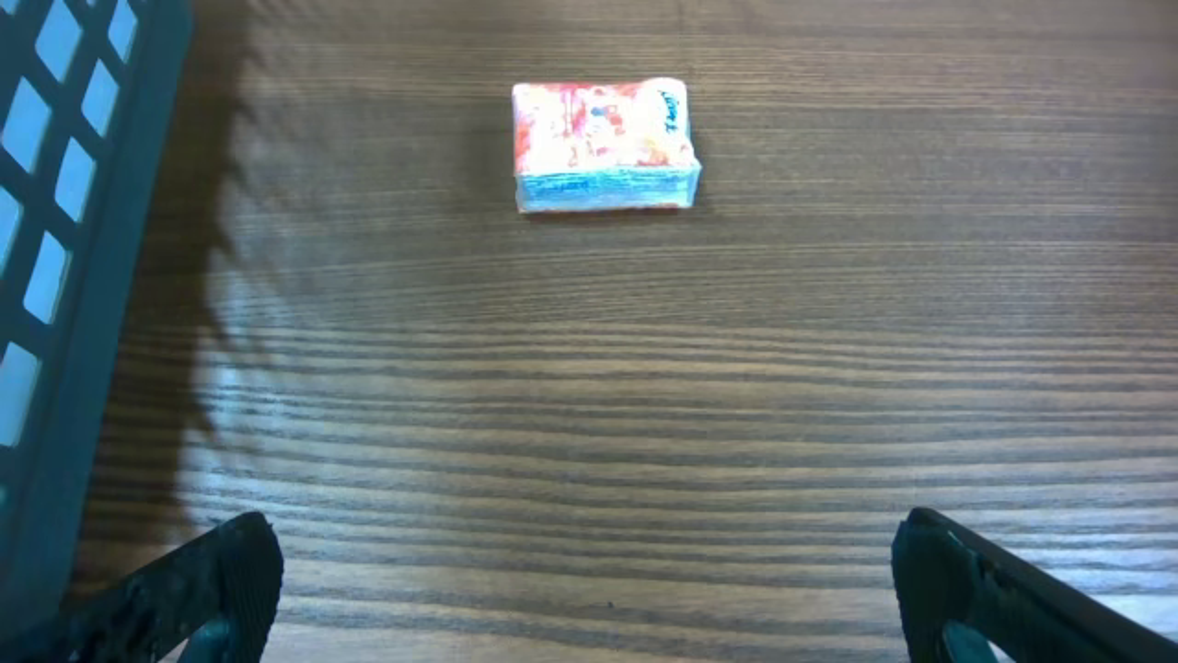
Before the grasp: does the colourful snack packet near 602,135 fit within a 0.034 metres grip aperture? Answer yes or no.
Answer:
No
